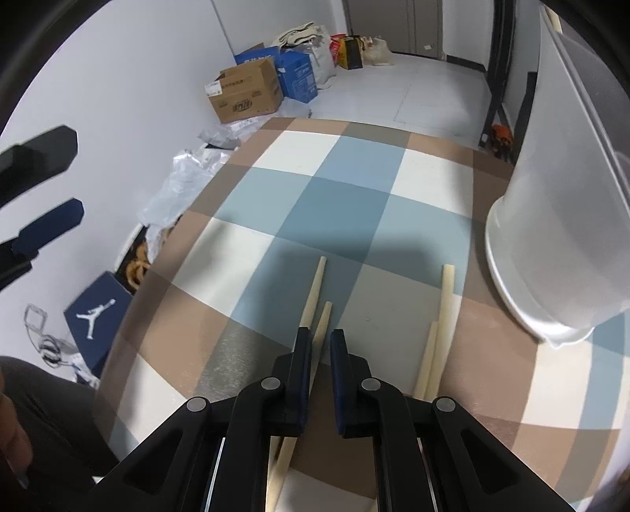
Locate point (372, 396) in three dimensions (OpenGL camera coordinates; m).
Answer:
(0.016, -0.039, -0.069)

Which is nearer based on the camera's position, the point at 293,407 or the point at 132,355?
the point at 293,407

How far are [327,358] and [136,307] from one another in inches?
6.30

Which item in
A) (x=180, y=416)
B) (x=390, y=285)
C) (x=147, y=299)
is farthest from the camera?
(x=147, y=299)

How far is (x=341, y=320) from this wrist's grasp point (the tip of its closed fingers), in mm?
14

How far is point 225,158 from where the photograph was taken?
82.2 centimetres

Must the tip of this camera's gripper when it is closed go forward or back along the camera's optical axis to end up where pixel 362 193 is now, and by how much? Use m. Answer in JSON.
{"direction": "forward", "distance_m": 0.039}

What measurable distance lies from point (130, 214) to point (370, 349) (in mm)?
949

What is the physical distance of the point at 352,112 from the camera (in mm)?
943

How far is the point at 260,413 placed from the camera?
0.06 m

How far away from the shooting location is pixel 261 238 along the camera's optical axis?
0.537ft

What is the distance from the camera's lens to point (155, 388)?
0.12m

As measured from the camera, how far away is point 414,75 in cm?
111.3

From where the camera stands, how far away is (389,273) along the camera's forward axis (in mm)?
139

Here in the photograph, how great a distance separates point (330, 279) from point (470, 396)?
0.346 feet

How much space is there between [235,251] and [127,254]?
2.785ft

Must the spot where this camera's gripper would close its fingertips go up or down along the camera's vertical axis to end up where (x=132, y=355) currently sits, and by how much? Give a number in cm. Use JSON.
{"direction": "down", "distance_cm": 2.7}

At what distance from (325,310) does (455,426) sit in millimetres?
94

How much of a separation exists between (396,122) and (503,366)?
1.06 m

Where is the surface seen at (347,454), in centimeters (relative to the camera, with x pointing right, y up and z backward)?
(1.3, -9.2, -9.8)

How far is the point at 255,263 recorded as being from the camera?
0.510ft

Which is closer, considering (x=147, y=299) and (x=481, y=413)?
(x=481, y=413)

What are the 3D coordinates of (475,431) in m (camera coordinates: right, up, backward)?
(0.044, -0.046, -0.048)

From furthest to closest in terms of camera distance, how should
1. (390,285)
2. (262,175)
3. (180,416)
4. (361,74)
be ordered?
(361,74) → (262,175) → (390,285) → (180,416)

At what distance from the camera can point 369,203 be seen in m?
0.16

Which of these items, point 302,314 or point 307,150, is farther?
point 307,150

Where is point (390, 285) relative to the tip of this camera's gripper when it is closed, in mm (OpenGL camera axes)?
(38, 29, -6)
